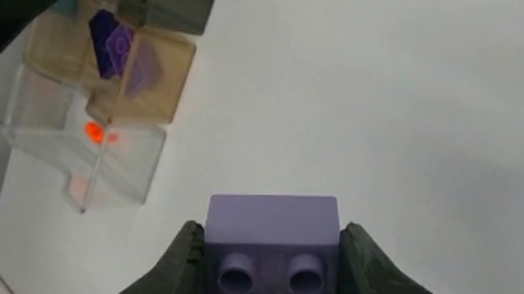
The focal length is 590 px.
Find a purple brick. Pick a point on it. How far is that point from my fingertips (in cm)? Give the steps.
Where the fingertips would meet: pixel (275, 238), depth ≈ 14.9 cm
Purple brick: pixel (271, 245), depth ≈ 13.3 cm
Forward = object depth − fingertip depth = 13.3 − 14.9 = -1.6 cm
Right of the fingertips ≈ -0.1 cm
Down from the fingertips ≈ -0.1 cm
Distance = √(forward² + right² + down²) = √((-1.6)² + (-0.1)² + (-0.1)²) = 1.6 cm
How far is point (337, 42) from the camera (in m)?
0.408
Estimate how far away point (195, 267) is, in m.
0.113
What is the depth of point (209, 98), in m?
0.486
